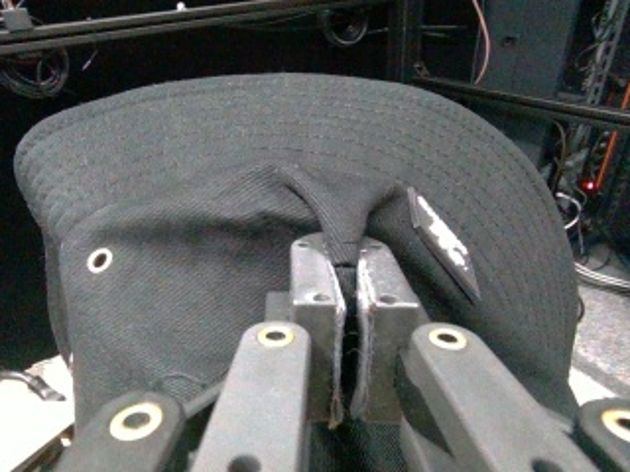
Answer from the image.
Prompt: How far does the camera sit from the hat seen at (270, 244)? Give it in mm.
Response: Roughly 116mm.

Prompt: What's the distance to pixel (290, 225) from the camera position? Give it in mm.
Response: About 115mm.

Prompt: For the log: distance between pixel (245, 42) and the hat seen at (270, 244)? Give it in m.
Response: Just about 1.171m.

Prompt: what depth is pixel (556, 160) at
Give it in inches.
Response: It's 62.4in away.

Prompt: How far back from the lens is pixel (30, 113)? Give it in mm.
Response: Pixel (30, 113) sits about 923mm away.

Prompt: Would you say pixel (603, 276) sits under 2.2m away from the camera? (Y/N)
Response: Y

